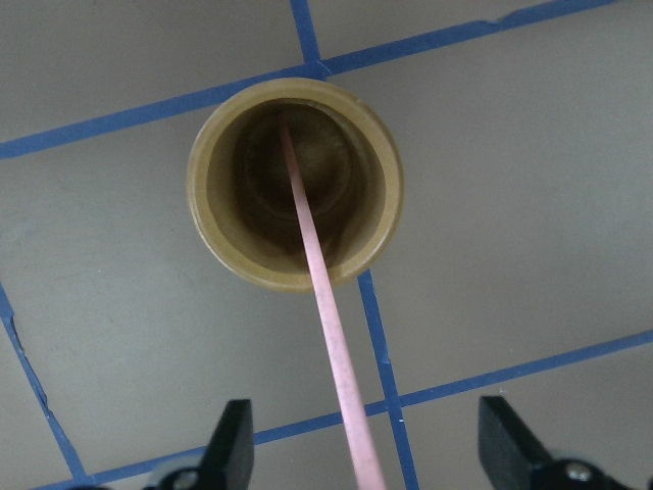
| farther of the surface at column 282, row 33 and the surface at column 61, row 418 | The surface at column 61, row 418 |
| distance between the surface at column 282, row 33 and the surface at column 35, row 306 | 24 cm |
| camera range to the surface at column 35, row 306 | 32 cm |
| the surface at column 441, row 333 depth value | 34 cm |
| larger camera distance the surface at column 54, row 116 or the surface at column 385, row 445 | The surface at column 385, row 445 |
